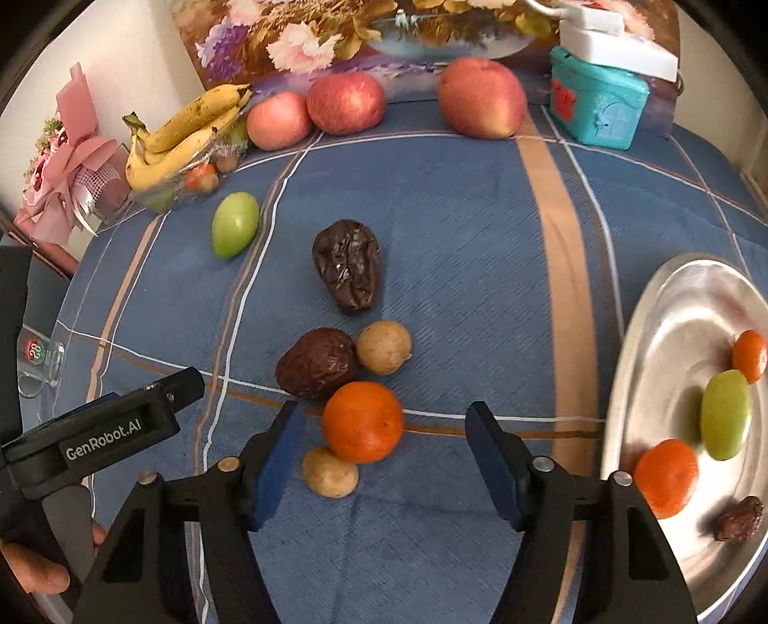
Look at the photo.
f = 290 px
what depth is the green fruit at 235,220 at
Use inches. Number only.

7.4

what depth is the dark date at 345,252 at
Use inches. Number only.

6.0

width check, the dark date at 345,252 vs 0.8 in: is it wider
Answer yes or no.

Yes

